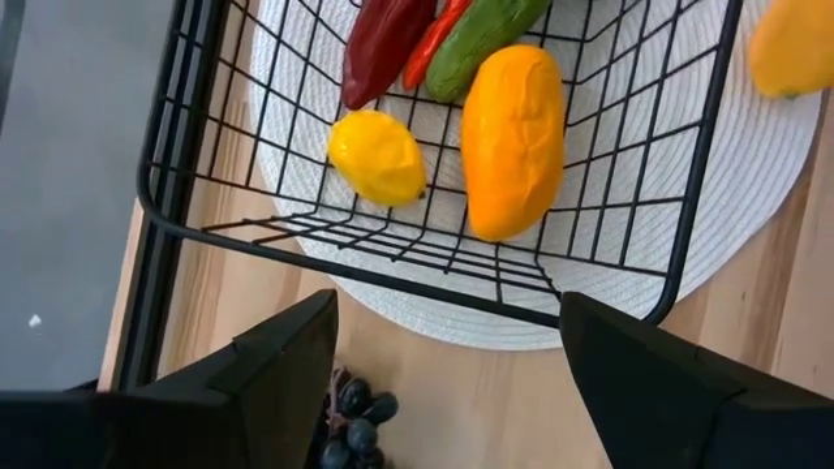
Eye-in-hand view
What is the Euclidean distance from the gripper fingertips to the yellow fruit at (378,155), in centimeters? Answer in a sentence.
The gap between the jaw tips and the yellow fruit at (378,155) is about 15.9cm.
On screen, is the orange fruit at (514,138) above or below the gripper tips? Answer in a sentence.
In the camera image, the orange fruit at (514,138) is above the gripper tips.
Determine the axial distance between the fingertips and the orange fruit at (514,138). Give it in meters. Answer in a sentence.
The remaining forward travel before the fingers are even with the orange fruit at (514,138) is 0.134m.
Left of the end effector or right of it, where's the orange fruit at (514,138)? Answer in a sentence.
In the photo, the orange fruit at (514,138) is found to the right of the gripper.
